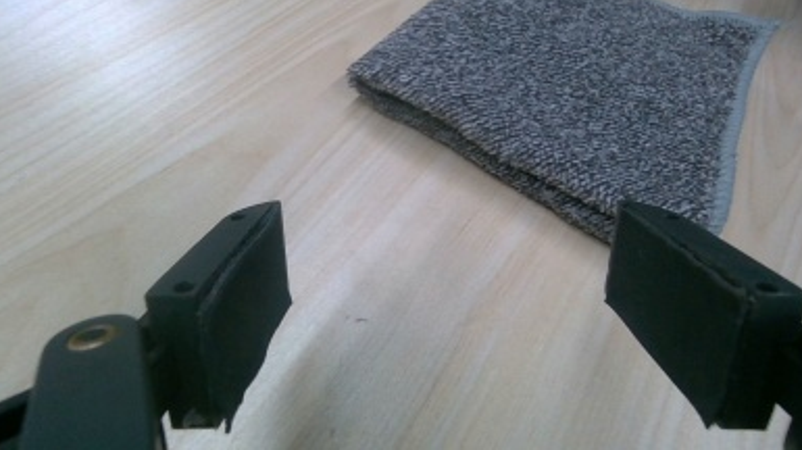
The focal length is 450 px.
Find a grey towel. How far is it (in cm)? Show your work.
Location: (575, 80)
Edges: (409, 21), (735, 149)
Size in the image = sqrt((735 - 409)^2 + (149 - 21)^2) = 350 px
Physical size: about 13.2 cm
Depth = focal length * physical size / size in the image = 450 * 13.2 / 350 = 17.0 cm
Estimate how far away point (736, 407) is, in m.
0.067
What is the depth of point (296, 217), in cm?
15.6
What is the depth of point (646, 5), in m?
0.223
